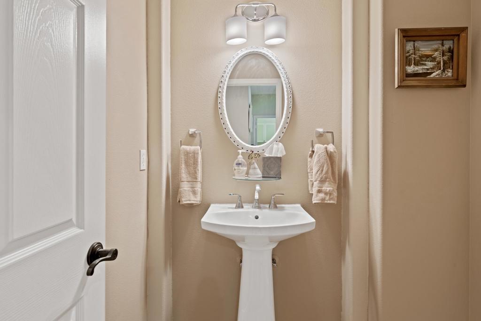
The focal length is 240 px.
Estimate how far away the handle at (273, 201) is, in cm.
147.0
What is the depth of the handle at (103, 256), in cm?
69.0
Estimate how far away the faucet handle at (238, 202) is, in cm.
144.4
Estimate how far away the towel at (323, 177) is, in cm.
149.2
